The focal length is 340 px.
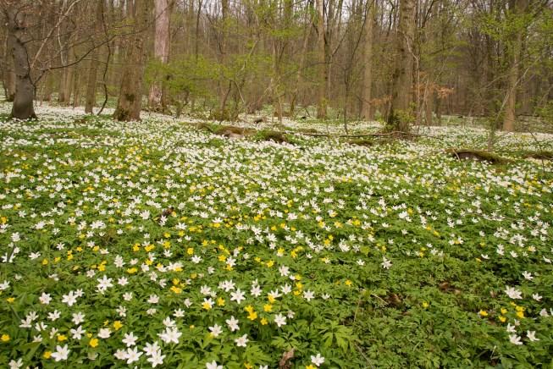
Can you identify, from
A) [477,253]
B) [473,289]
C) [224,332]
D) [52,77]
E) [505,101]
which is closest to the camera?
[224,332]

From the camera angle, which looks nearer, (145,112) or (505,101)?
(505,101)

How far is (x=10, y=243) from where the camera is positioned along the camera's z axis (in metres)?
3.59

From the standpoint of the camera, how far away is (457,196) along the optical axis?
5.86 m

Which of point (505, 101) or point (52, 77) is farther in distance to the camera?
point (52, 77)

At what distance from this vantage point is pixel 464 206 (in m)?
5.33

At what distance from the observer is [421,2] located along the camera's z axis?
24406mm

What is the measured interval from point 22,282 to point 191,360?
5.84 feet

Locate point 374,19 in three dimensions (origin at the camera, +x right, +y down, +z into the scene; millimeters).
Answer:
(7350, -12387, 25094)

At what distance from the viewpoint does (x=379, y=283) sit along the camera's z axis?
138 inches

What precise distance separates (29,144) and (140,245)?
5.55 metres

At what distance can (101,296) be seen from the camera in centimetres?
283

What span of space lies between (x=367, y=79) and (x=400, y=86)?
12789 millimetres

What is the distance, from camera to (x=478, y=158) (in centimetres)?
925

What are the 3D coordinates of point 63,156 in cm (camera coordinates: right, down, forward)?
(-430, -56, 679)

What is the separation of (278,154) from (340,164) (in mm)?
1646

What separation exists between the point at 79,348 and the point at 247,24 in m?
26.1

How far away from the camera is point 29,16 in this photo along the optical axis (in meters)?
11.3

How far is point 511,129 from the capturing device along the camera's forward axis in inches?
773

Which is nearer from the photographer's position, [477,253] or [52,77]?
[477,253]

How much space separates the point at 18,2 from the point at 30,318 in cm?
1068

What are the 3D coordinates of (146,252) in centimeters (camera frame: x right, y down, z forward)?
(-141, 74, 364)

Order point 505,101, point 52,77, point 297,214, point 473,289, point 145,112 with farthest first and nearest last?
point 52,77, point 145,112, point 505,101, point 297,214, point 473,289
